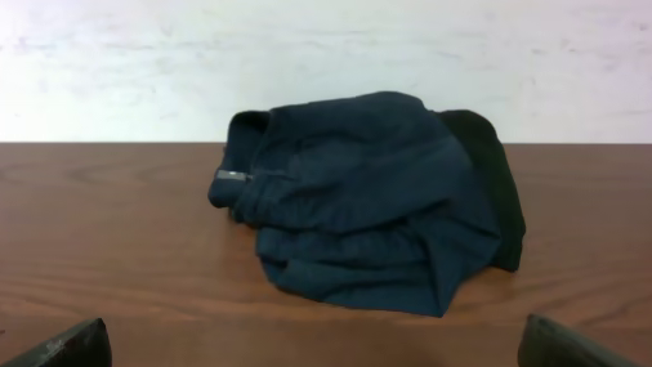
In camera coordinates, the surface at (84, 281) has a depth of 14.1 inches.
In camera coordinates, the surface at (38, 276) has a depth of 14.3 inches.
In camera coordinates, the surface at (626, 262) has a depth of 15.3 inches.
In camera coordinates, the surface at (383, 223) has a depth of 14.4 inches.
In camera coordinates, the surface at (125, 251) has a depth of 15.6 inches.
